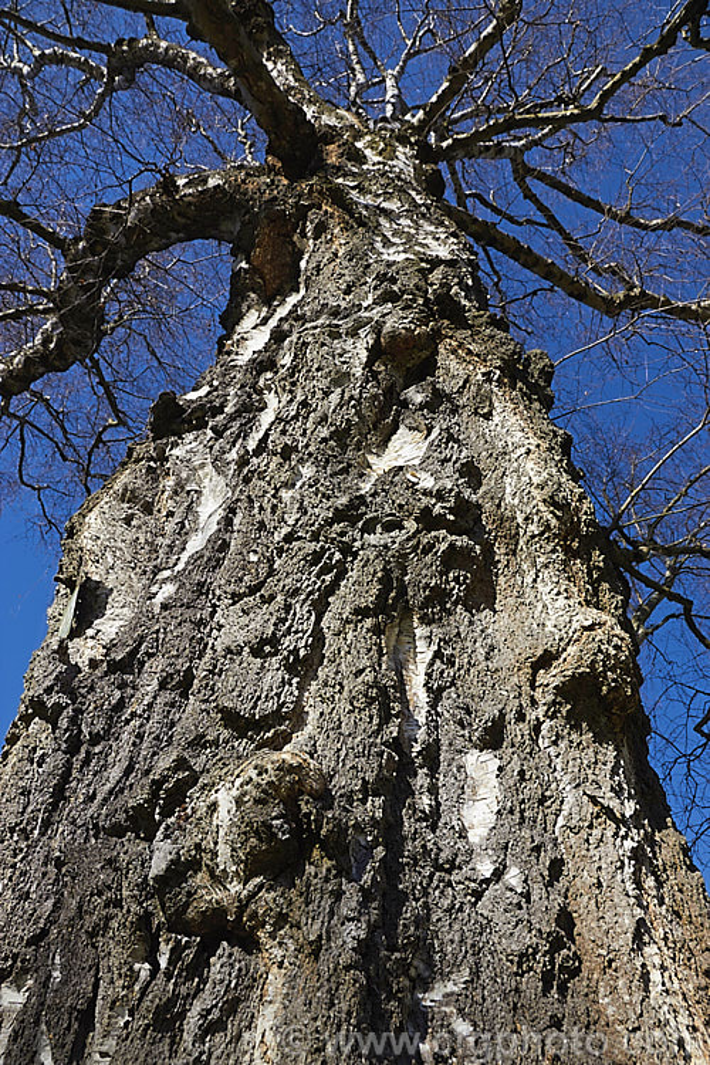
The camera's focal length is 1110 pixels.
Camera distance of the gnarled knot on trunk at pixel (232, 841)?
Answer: about 1.024 m
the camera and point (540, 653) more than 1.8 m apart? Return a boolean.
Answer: false
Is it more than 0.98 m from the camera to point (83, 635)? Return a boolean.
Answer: true
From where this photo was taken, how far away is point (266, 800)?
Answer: about 1.022 m
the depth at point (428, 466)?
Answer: about 1.333 m
